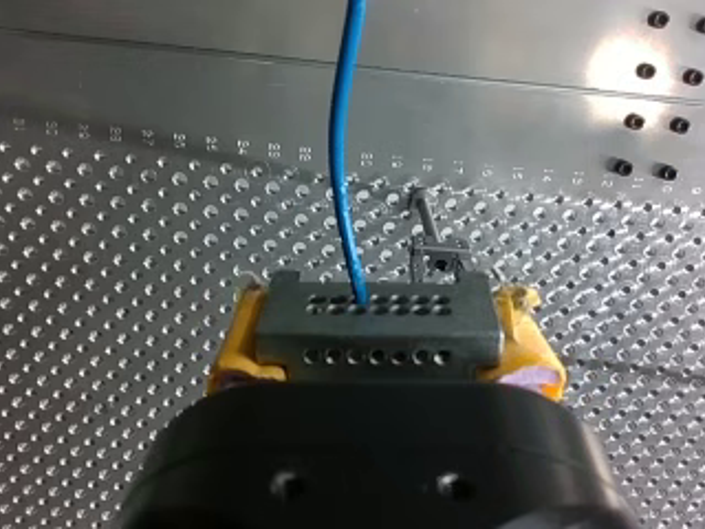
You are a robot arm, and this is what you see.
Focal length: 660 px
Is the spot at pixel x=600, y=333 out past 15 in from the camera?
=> Yep.
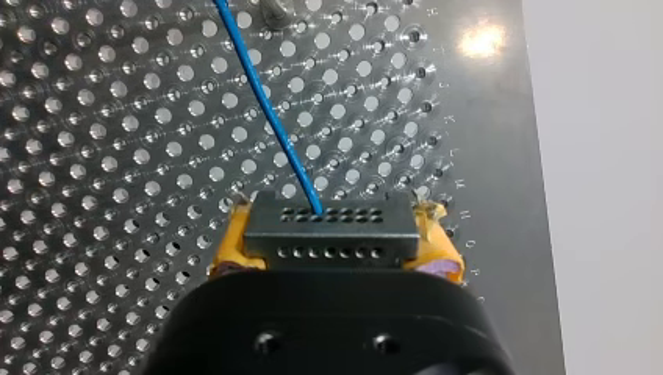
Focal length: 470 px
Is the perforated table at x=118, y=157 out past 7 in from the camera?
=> Yep.
